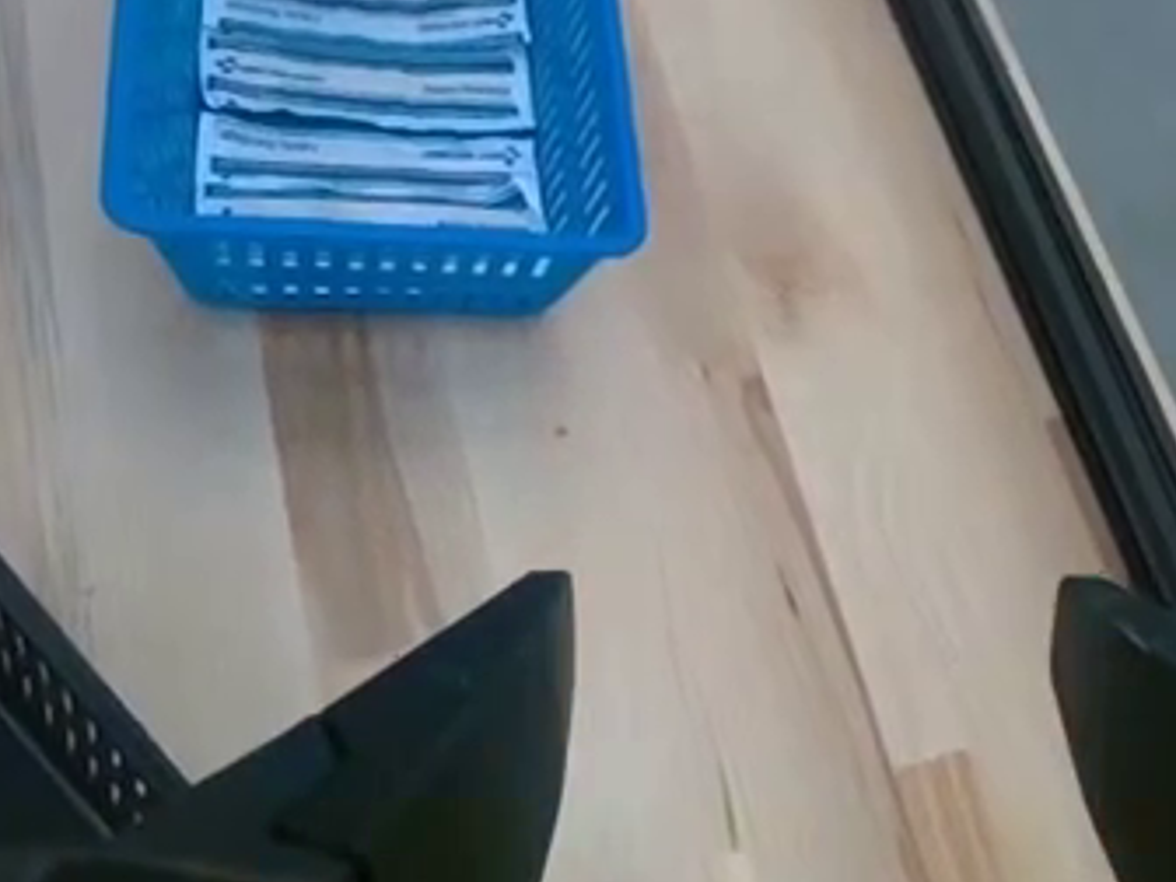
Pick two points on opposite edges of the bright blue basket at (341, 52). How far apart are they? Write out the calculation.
True size ≈ 11.4 cm
Edge pixels: (113, 52), (621, 52)
Size in pixels = 621 - 113 = 508 px
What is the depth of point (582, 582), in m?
0.283
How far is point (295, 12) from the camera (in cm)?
31.9
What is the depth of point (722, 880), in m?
0.264
